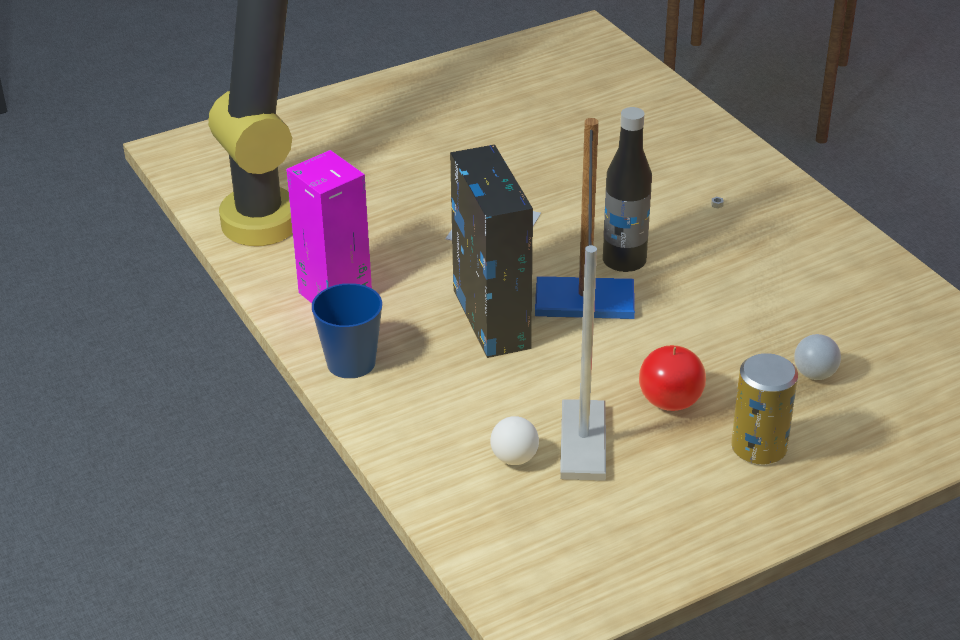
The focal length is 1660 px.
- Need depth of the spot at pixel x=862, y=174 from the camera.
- 3.86 meters
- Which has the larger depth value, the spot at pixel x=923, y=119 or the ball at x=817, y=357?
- The spot at pixel x=923, y=119
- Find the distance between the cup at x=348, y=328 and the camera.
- 2.01 meters
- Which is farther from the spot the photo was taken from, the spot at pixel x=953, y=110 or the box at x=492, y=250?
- The spot at pixel x=953, y=110
